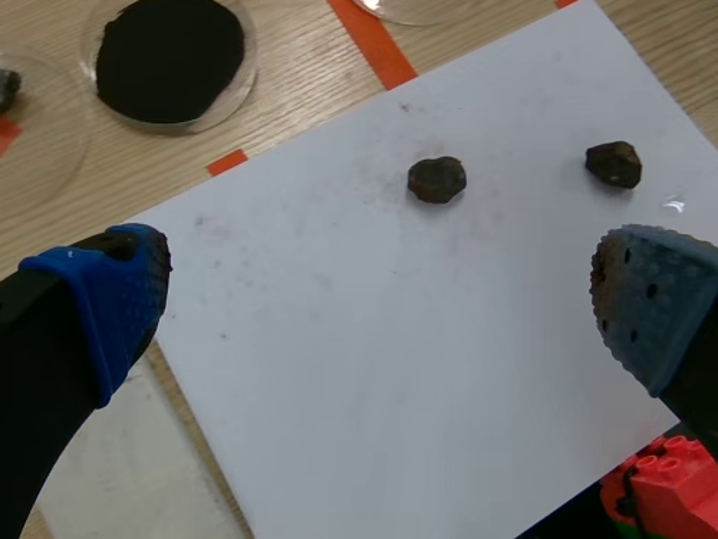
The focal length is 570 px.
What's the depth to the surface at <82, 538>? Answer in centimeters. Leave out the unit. 22.0
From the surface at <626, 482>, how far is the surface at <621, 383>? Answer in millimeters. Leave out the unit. 44
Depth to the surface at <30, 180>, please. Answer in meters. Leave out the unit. 0.263
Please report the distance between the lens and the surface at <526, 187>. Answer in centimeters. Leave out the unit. 29.1
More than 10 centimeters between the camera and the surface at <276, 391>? Yes
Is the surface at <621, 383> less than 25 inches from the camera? Yes
